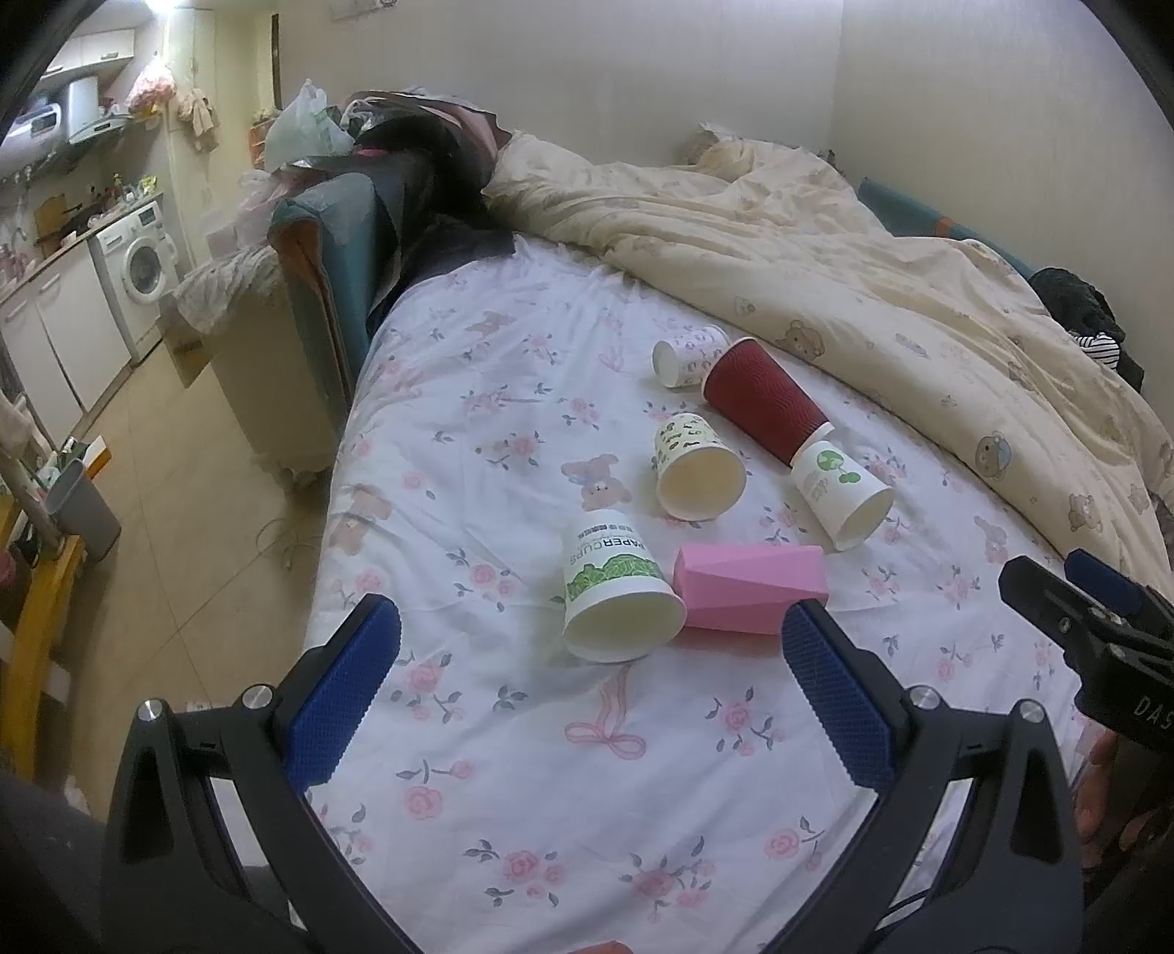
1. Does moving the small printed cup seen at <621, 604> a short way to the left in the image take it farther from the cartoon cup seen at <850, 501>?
Yes
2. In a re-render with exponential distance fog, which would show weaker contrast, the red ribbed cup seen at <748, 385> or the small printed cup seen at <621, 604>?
The red ribbed cup
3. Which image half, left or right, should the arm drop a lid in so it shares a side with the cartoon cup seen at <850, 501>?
Right
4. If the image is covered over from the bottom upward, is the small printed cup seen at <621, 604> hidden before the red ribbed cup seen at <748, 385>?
Yes
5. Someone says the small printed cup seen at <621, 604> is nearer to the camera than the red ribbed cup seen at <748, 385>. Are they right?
Yes
